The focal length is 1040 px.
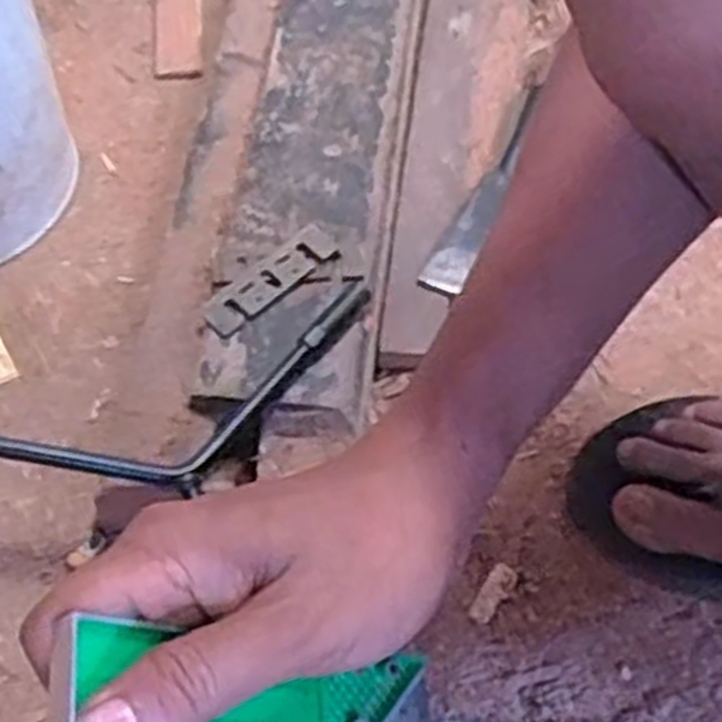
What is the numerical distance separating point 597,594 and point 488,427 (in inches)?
9.87

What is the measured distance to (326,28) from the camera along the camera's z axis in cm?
70.2

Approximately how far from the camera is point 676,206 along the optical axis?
342mm

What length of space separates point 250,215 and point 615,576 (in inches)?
11.00

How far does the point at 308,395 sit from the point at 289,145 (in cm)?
18.3

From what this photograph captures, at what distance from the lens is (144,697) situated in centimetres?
24.5

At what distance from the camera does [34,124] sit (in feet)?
2.003

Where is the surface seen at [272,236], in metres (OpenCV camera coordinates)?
(-0.050, -0.069, 0.588)

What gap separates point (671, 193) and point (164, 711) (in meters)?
0.219

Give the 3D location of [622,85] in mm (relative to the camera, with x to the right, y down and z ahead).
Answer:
(57, -61, 242)

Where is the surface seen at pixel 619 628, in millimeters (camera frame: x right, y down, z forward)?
(124, 129, 507)

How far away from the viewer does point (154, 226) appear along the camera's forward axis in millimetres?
668

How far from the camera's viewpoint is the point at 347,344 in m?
0.542

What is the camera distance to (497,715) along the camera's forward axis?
1.570ft

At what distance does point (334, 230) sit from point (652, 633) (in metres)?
0.268

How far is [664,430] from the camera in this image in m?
0.544

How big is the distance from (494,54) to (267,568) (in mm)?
559

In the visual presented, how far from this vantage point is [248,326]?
0.549m
